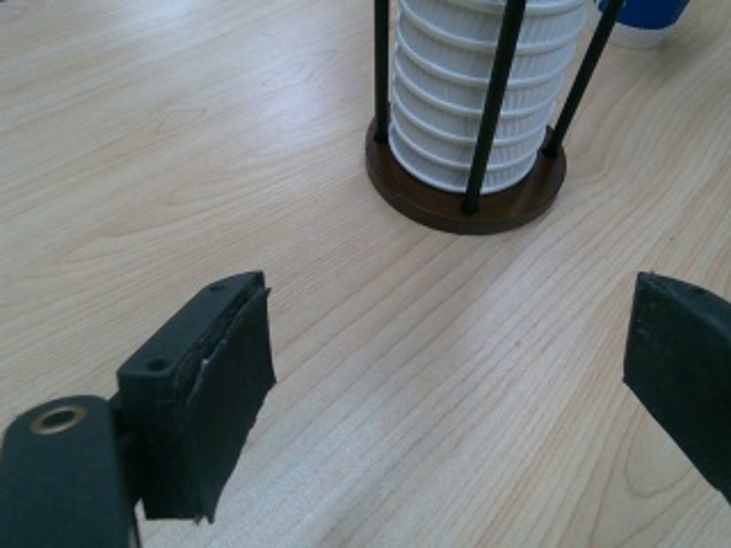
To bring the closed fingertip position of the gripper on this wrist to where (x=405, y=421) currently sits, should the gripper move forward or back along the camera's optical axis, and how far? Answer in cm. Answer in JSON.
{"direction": "forward", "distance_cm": 7.6}

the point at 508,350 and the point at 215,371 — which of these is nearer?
the point at 215,371

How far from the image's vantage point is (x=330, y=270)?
0.748 ft

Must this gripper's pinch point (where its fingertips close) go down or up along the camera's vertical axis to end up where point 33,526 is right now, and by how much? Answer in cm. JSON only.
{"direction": "down", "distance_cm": 1.6}

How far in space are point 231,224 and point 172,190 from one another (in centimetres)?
3.9

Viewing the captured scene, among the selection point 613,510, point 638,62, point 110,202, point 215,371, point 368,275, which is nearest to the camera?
point 215,371

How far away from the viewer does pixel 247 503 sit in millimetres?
172

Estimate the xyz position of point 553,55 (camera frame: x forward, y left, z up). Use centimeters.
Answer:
(19.0, -7.4, 8.6)

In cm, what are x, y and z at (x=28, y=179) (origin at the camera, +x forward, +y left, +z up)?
(25.7, 16.8, 4.7)

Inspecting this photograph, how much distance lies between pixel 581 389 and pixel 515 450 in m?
0.040

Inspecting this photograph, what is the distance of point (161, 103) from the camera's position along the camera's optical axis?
0.961 ft

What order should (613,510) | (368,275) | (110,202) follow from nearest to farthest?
(613,510)
(368,275)
(110,202)

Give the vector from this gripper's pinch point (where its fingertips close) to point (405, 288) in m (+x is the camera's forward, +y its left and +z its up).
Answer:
(0.110, -0.002, 0.001)

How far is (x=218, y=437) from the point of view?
7.6 centimetres

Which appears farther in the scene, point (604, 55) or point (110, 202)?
point (604, 55)

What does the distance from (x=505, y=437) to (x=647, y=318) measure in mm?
110

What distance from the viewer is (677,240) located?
242 millimetres

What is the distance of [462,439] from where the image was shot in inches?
7.25

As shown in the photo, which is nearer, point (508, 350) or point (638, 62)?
point (508, 350)

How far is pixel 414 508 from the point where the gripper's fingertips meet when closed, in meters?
0.094

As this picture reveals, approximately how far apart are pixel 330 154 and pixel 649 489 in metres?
0.214

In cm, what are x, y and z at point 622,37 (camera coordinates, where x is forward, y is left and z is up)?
(34.2, -18.4, 16.9)

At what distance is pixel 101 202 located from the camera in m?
0.248

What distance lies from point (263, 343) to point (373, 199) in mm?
167

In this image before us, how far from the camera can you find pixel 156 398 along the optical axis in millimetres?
65

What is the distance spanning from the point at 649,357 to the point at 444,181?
162 mm

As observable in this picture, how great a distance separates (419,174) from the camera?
0.798 feet
